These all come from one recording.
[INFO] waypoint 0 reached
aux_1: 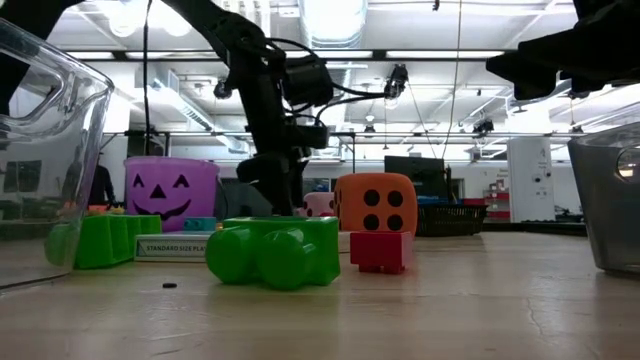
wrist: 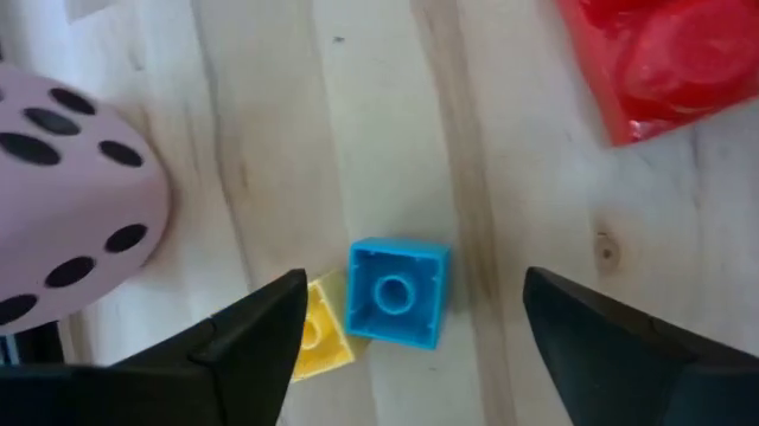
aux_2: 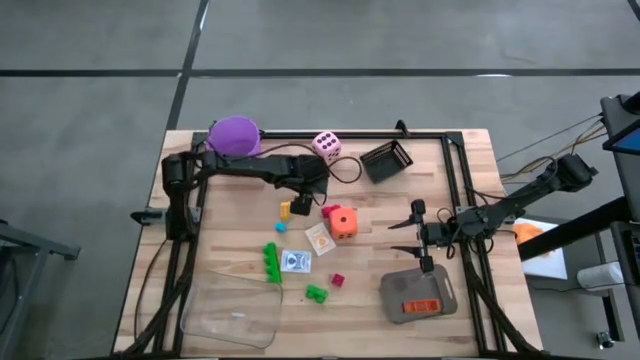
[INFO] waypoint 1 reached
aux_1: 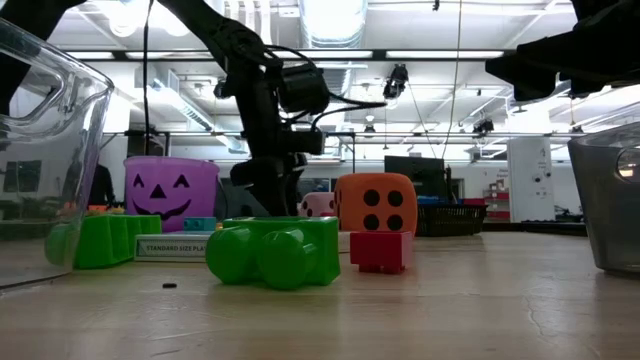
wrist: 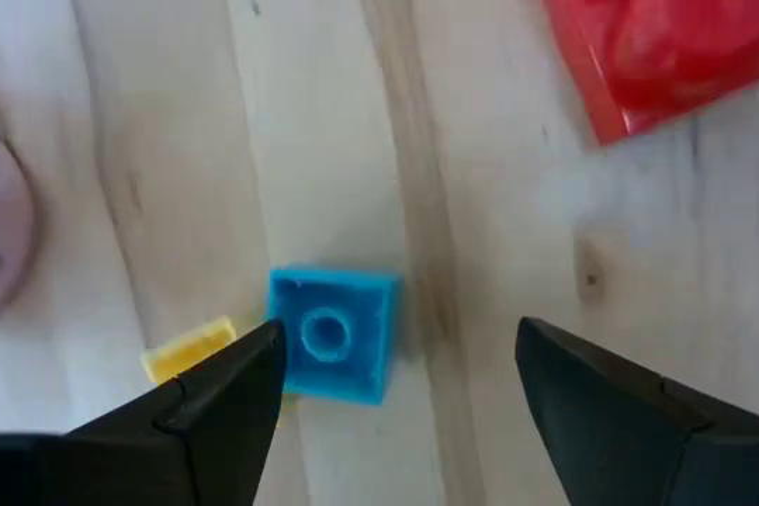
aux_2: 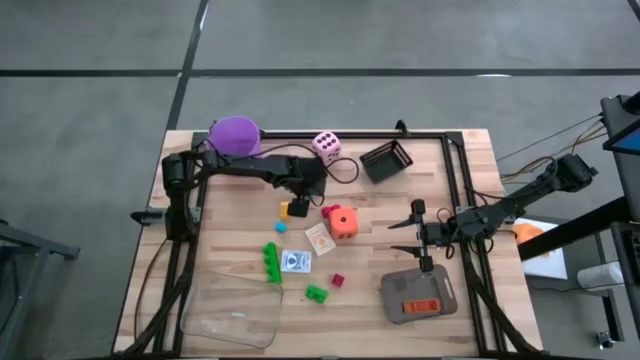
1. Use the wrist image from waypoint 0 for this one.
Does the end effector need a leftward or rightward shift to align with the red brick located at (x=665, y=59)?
right
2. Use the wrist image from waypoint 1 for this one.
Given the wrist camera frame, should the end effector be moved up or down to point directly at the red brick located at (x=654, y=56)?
up
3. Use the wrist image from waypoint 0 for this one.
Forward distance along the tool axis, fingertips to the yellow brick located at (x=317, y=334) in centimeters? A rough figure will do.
around 2cm
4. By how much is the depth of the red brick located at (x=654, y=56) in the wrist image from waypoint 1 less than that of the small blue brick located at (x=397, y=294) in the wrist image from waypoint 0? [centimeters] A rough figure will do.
4cm
